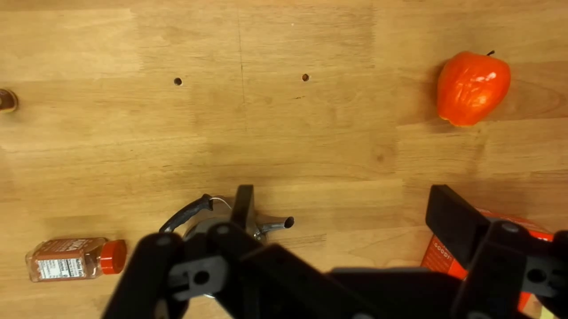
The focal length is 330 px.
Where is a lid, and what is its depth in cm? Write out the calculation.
Position in the image: (113, 254)
Edges: (113, 240), (113, 274)
Size in pixels = 274 - 240 = 34 px
Actual size ≈ 4.3 cm
Depth = focal length * actual size / size in pixels = 330 * 4.3 / 34 = 41.7 cm
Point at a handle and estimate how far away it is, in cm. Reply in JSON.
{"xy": [200, 204], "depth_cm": 43.8}
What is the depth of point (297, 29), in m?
0.397
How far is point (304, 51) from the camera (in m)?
0.405
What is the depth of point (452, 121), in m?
0.401
